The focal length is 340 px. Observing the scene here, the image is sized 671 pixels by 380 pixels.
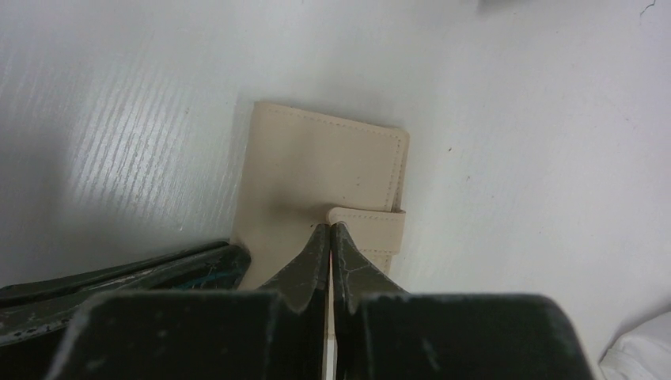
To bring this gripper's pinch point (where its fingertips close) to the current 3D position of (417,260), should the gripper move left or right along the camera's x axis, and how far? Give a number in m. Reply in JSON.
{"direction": "right", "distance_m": 0.049}

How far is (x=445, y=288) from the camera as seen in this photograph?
0.200 metres

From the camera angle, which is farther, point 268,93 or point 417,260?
point 417,260

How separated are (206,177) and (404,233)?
0.348ft

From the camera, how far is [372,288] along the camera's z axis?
0.080 metres

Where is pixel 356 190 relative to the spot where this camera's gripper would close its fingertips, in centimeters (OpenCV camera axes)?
(1.2, -1.7, 1.6)

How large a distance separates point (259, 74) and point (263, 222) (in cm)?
6.8

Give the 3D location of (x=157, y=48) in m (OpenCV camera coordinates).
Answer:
(-0.075, -0.060, 0.143)

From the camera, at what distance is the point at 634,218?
0.782 feet

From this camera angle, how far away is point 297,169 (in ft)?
0.520

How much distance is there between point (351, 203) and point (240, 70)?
0.080 metres

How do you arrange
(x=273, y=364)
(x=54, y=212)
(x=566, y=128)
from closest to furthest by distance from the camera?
(x=273, y=364)
(x=54, y=212)
(x=566, y=128)

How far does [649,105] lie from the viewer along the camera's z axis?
0.230m

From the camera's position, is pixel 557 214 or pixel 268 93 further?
pixel 557 214

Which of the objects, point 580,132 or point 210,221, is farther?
point 580,132

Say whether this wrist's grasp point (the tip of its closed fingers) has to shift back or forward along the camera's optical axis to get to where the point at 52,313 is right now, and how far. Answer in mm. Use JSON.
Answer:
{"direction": "back", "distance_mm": 57}

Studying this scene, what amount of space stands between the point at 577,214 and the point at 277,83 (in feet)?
0.680

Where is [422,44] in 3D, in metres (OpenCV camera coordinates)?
(0.047, -0.077, 0.178)

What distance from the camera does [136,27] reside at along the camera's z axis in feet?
0.460

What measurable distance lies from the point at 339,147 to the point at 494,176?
0.101 metres

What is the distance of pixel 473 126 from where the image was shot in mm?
193

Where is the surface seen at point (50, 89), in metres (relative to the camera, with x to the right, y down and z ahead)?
(-0.112, -0.040, 0.134)

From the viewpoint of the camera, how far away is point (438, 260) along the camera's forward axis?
0.196 metres

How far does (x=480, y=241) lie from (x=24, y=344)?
20.3cm

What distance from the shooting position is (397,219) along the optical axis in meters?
0.172

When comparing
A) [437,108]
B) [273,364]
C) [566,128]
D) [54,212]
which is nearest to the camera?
[273,364]

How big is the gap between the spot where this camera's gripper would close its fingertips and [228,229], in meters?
0.049
